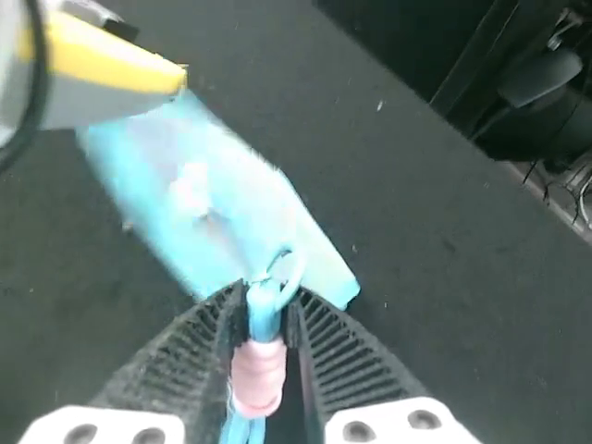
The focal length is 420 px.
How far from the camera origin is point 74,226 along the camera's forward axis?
309mm

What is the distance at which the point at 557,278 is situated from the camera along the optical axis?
383mm

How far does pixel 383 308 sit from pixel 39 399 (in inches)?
9.60

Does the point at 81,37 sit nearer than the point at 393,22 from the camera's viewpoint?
Yes

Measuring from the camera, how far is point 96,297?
29.0cm

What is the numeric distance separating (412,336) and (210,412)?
271 millimetres

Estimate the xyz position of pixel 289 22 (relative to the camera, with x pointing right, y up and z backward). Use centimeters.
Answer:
(-0.2, 21.9, -46.8)

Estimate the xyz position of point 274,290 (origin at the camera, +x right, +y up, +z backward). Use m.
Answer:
(-0.005, -0.022, -0.129)

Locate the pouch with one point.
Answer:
(214, 223)

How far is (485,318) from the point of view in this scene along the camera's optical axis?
1.146 ft

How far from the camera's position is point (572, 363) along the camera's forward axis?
348 mm

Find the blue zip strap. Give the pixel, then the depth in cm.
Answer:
(264, 310), 12.6 cm

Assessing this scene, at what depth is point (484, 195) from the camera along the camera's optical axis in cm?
41.2

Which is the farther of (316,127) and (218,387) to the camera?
(316,127)

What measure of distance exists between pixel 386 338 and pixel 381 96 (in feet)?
0.833

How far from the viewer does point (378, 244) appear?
360 mm

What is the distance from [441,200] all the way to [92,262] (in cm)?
30.5

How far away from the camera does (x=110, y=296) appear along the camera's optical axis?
0.293 meters

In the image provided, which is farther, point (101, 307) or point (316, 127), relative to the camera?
point (316, 127)
